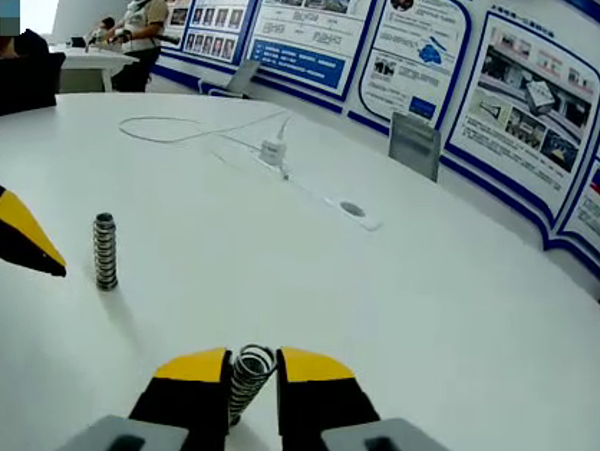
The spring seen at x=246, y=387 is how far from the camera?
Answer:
It's 0.112 m away.
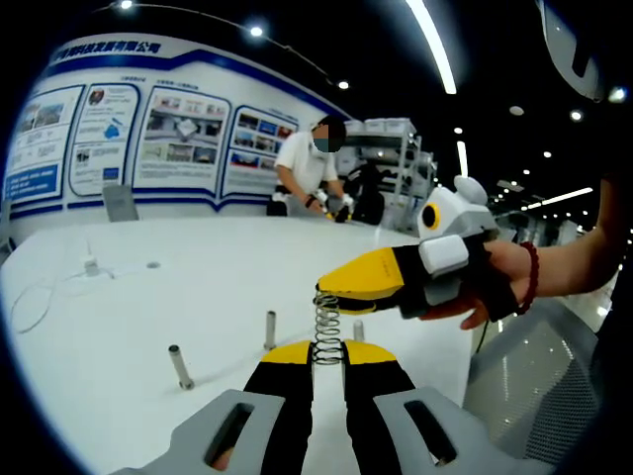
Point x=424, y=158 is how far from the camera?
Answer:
It's 3.055 m away.
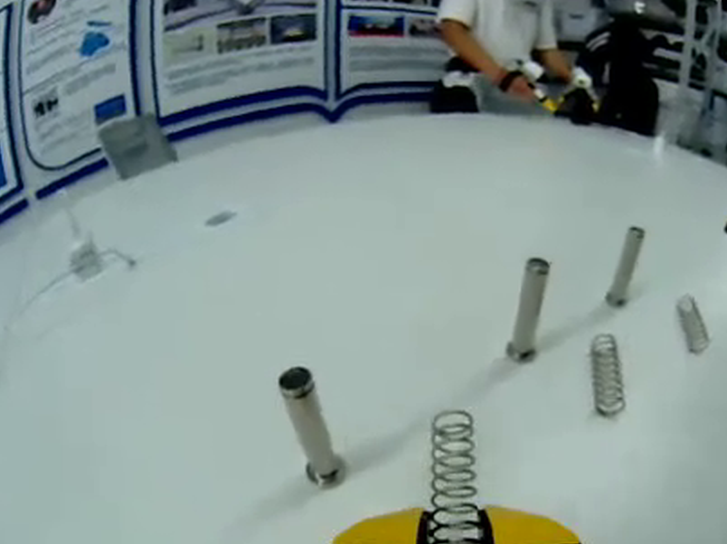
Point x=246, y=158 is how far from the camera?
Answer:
It's 0.744 m away.
